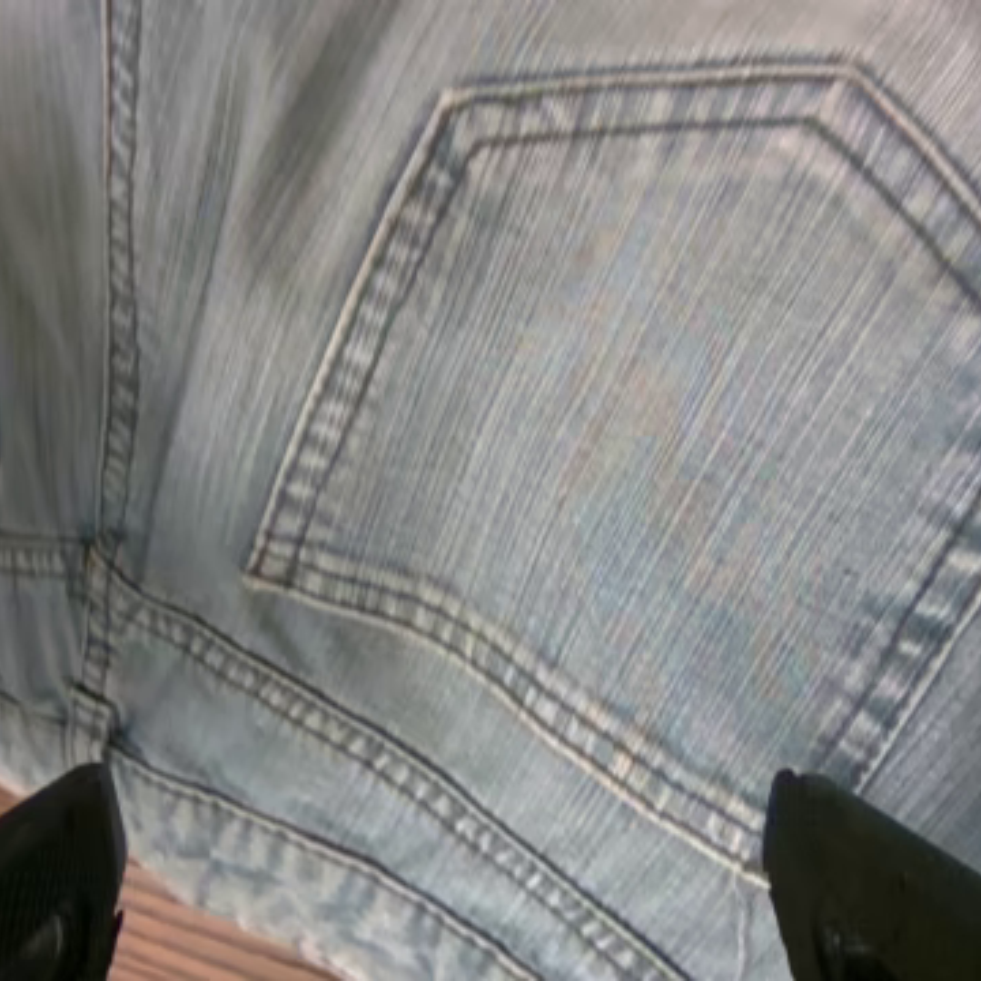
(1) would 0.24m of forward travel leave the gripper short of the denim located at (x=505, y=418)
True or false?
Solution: false
